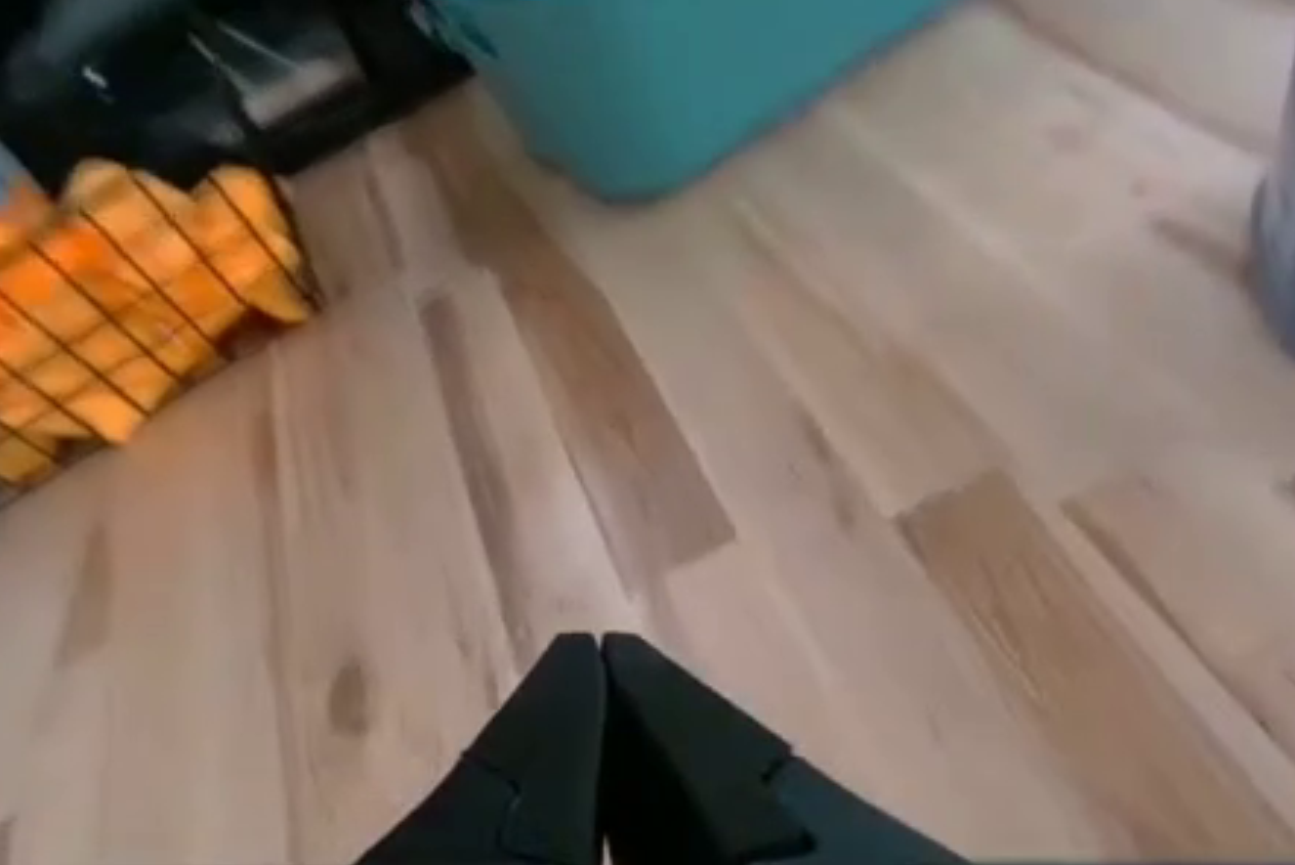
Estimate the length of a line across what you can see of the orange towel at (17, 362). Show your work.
Real size ~ 15.3 cm
Opposite edges: (5, 207), (27, 476)
Size in pixels = sqrt((27 - 5)**2 + (476 - 207)**2) = 270 px
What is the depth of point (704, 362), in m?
0.390
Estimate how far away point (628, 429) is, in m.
0.383
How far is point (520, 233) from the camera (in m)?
0.505
